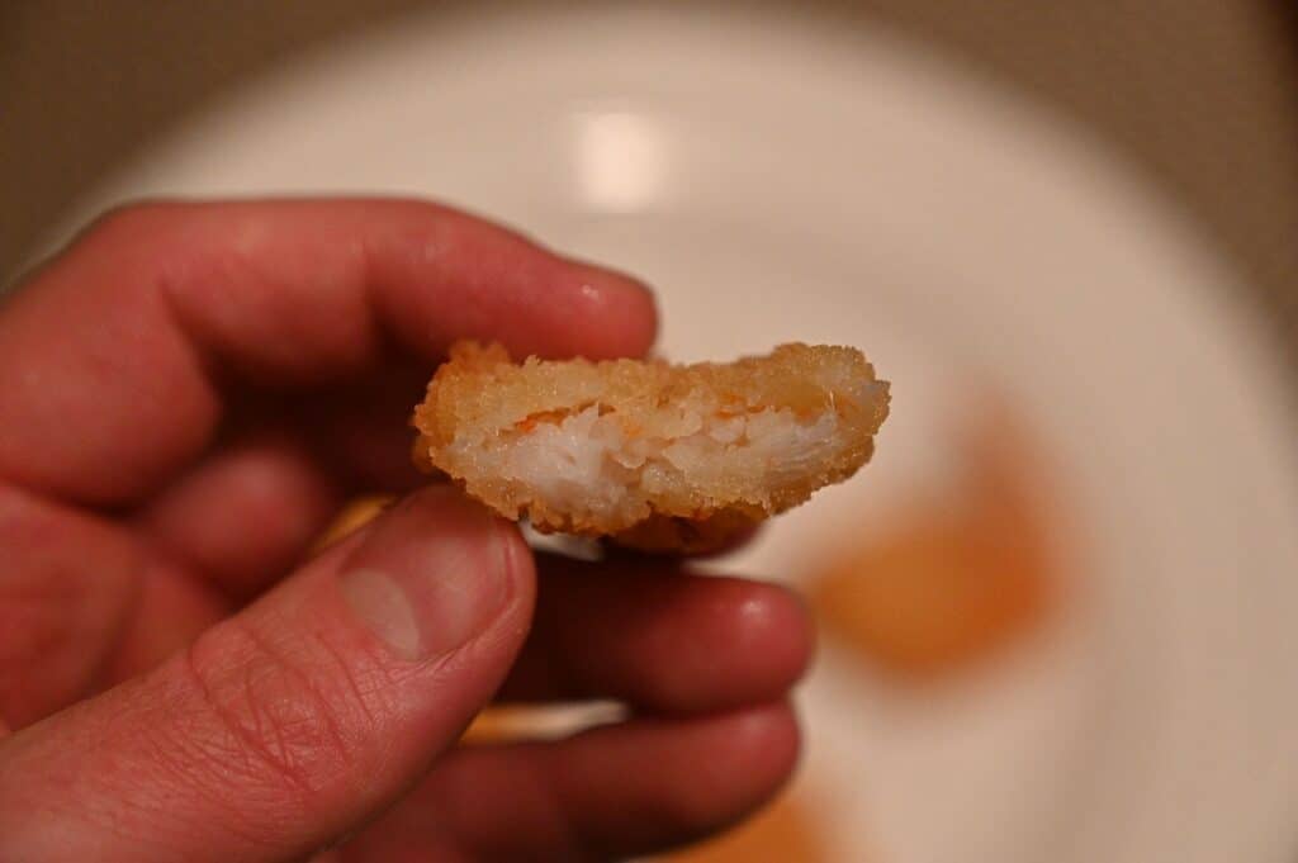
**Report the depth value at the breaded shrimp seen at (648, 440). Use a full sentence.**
The depth of the breaded shrimp seen at (648, 440) is 14.5 centimetres.

